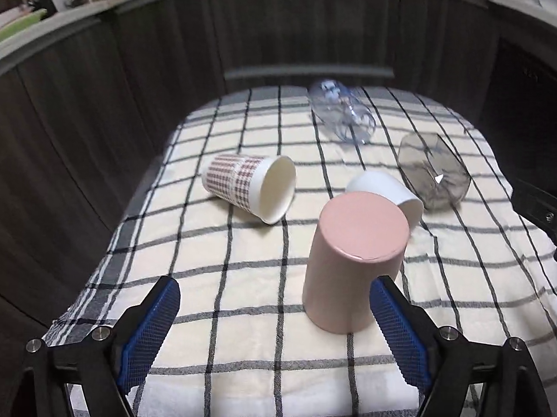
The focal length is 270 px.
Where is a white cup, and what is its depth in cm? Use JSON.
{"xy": [390, 190], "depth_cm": 23.0}
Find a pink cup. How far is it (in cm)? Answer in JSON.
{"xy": [352, 264], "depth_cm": 14.1}
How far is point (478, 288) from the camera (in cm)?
21.3
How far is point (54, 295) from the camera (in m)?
0.51
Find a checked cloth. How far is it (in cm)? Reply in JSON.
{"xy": [234, 382], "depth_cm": 18.4}
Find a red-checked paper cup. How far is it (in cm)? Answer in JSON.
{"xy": [252, 185], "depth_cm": 25.9}
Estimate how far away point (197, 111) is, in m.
0.52
